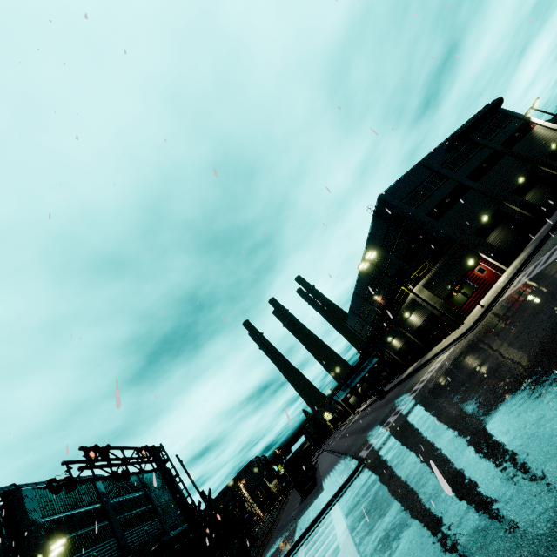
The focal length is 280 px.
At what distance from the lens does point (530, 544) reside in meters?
3.52

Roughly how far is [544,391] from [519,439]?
1.32m

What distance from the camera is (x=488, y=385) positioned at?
884 centimetres

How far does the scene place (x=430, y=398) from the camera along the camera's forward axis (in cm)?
1455

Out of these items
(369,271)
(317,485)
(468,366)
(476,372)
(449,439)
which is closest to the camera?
(449,439)

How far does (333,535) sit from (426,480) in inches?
231

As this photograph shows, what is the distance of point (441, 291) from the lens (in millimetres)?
26375

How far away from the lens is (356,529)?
362 inches

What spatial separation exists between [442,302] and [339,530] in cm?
2097

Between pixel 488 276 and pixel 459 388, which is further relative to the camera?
pixel 488 276

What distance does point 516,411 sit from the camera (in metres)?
6.25

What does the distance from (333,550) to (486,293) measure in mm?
25058

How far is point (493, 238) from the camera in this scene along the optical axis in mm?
29094

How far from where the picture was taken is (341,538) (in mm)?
9773

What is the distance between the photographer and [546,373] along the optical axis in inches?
251

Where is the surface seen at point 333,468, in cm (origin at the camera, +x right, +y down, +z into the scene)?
(480, 1653, 2420)

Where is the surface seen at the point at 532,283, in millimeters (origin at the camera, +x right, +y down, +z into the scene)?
(13330, 252, 14633)

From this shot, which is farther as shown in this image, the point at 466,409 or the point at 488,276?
the point at 488,276

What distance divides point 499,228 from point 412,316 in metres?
13.2

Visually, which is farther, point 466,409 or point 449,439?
point 466,409

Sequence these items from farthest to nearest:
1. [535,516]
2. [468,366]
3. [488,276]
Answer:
1. [488,276]
2. [468,366]
3. [535,516]

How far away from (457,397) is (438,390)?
4.08 metres

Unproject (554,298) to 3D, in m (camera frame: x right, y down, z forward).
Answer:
(9.74, 0.69, 9.82)
